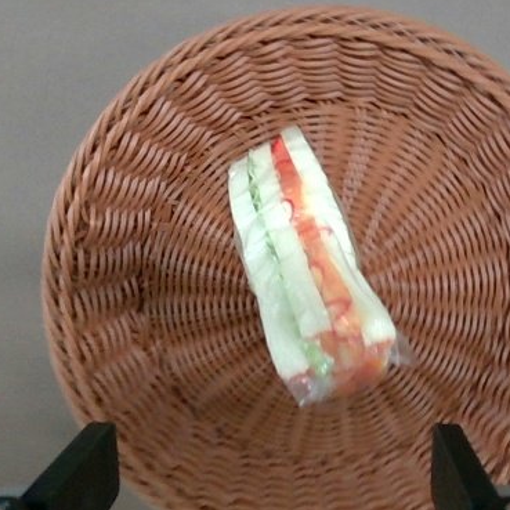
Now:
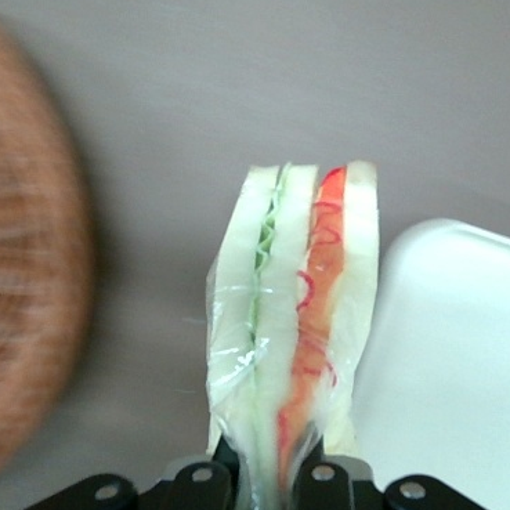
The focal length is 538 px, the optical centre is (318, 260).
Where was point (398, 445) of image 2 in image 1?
out of view
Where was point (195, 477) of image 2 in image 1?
on the gripper
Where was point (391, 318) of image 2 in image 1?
out of view
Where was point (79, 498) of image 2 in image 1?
on the gripper
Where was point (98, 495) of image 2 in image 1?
on the gripper
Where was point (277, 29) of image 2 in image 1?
out of view
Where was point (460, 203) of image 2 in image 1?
out of view
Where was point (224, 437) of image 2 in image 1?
on the gripper
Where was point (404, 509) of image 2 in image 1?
on the gripper
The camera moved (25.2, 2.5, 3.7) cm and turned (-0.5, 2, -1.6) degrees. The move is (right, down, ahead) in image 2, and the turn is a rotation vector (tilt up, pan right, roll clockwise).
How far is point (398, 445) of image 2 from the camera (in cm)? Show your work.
In image 1: out of view, so can't triangulate
Depth ≈ 32.2 cm
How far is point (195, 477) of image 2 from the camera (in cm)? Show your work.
In image 1: it moves with the camera, so can't triangulate
Depth ≈ 11.5 cm
